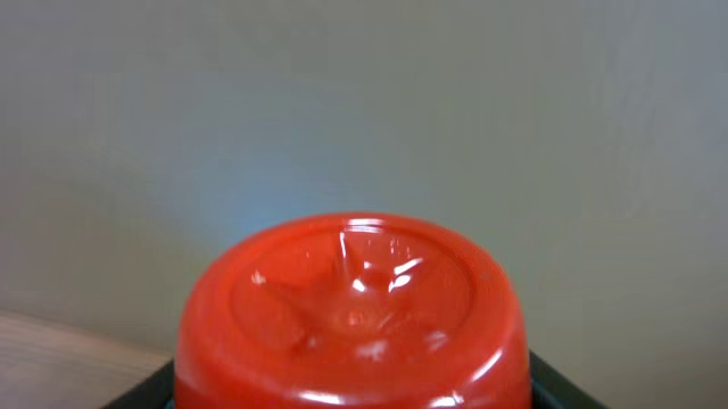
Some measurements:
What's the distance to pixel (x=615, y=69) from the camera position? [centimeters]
Close to 18.2cm.

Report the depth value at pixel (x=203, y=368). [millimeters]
It's 68mm away.

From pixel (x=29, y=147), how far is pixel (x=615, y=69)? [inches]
My estimate is 12.2in.

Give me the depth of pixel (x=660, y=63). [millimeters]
Approximately 180mm.

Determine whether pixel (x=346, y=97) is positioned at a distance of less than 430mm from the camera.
yes

